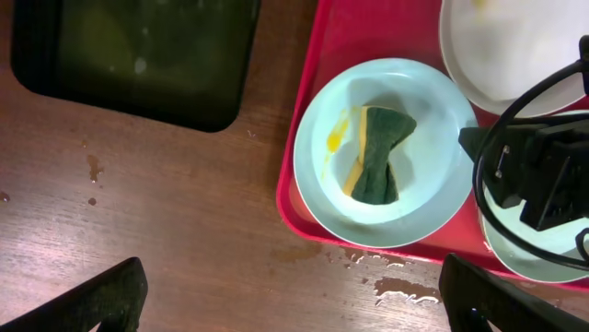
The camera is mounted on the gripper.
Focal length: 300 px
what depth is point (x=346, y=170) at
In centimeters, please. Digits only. 31.2
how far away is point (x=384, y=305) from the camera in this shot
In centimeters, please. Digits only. 34.4
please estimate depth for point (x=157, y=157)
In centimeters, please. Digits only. 30.1
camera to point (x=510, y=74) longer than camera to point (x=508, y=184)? Yep.
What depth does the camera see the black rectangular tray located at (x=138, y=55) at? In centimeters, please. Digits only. 28.4
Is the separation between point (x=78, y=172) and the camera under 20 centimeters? Nope.
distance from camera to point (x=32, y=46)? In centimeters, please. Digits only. 25.7
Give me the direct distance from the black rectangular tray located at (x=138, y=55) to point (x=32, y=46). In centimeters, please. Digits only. 8.3
